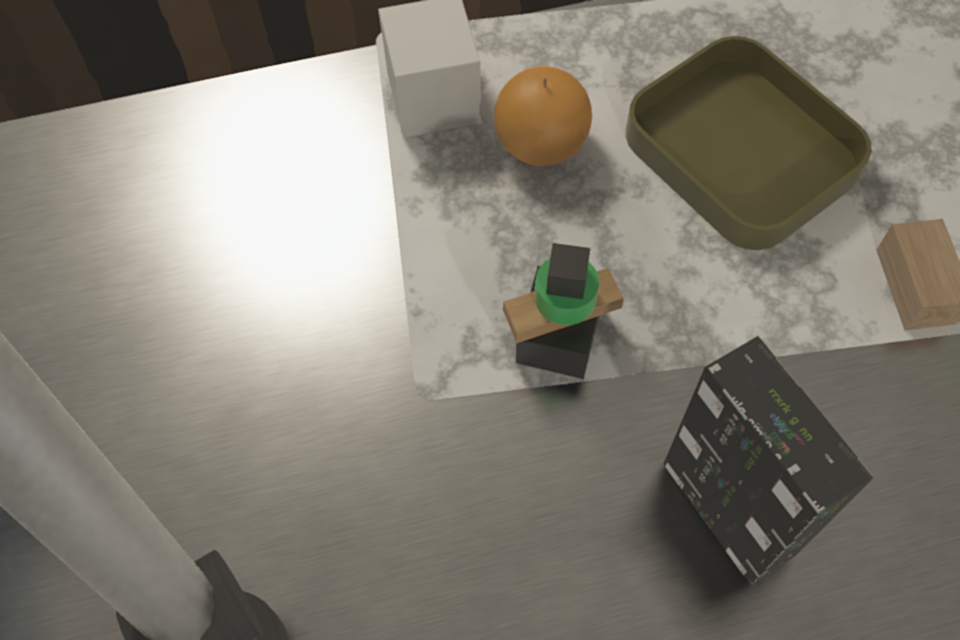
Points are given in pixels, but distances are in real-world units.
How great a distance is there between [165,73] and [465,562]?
0.836m

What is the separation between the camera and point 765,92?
0.892 meters

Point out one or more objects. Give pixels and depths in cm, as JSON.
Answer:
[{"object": "tray", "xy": [746, 141], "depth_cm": 86.8}]

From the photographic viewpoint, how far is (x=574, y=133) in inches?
32.04

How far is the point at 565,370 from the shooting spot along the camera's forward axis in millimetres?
766

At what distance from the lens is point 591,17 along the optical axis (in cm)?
93.8

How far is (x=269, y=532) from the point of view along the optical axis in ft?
2.370

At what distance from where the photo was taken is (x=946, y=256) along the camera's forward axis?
775 mm

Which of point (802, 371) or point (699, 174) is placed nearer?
point (802, 371)

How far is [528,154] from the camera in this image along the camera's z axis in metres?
0.824

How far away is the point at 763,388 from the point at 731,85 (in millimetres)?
396

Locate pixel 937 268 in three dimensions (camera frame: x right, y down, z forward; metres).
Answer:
(0.340, -0.038, 0.770)

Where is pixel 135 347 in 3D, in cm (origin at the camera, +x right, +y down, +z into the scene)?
(-26.3, 2.1, 79.0)

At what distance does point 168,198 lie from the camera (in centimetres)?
85.3

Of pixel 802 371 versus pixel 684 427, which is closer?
pixel 684 427

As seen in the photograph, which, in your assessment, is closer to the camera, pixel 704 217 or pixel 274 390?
pixel 274 390

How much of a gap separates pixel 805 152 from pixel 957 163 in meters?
0.125

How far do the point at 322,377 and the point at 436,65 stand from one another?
0.260 meters
